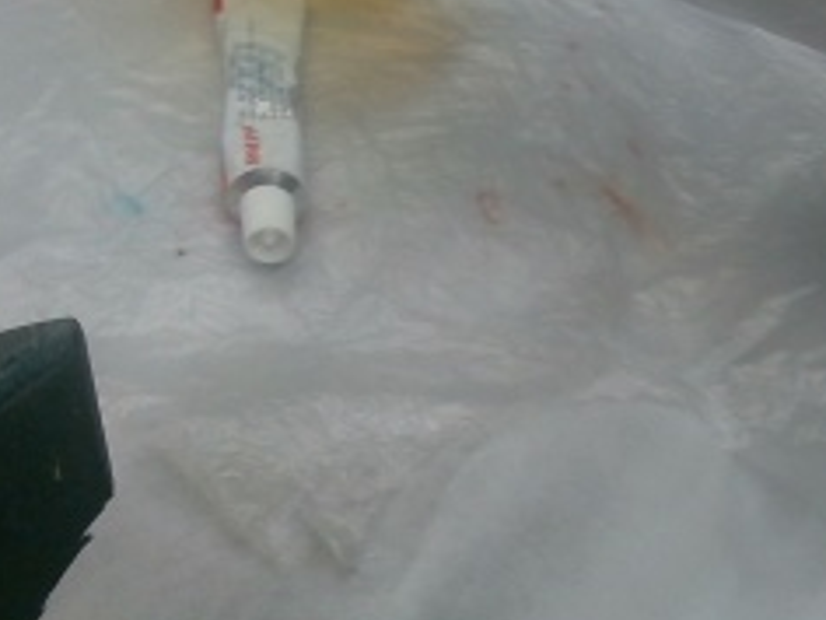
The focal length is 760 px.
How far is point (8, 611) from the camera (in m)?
0.068
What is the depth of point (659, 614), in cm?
17.4
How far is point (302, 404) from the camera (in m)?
0.187
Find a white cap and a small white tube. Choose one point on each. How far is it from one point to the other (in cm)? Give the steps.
White cap: at (267, 208), depth ≈ 20.0 cm
Small white tube: at (260, 15), depth ≈ 25.7 cm
Difference in the image plane ≈ 8.1 cm
Depth difference = 25.7 - 20.0 = 5.7 cm
Total distance = √(difference in the image plane² + depth difference²) = √(8.1² + 5.7²) = 9.9 cm
